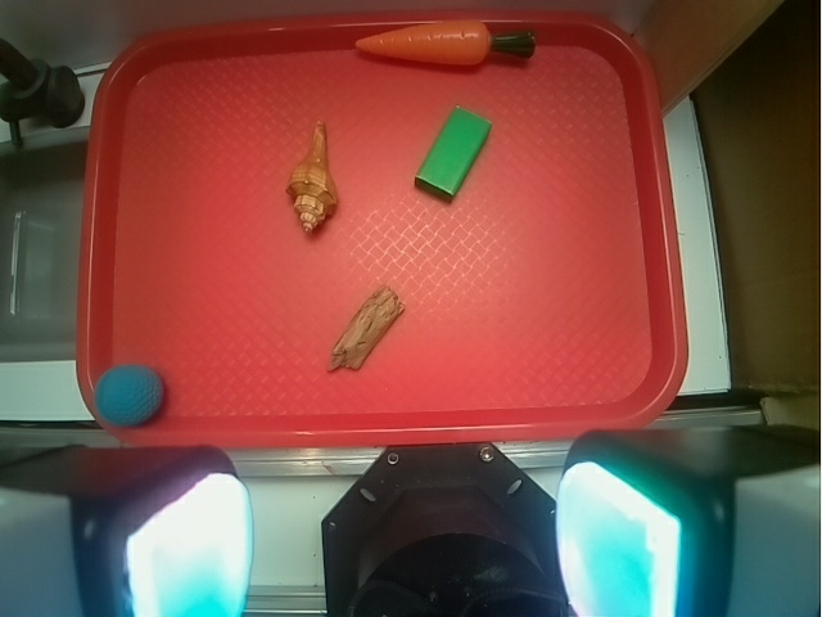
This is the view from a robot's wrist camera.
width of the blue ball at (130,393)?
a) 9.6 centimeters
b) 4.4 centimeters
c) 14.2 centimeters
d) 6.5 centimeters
b
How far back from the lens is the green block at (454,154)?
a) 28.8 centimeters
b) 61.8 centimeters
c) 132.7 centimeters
a
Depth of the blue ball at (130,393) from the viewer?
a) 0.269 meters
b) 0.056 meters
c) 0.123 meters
a
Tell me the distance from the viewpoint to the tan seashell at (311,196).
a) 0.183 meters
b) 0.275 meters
b
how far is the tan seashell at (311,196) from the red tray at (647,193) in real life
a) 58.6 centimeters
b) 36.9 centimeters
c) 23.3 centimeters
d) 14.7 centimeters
c
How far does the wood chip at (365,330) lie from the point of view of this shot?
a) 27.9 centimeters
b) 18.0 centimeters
a
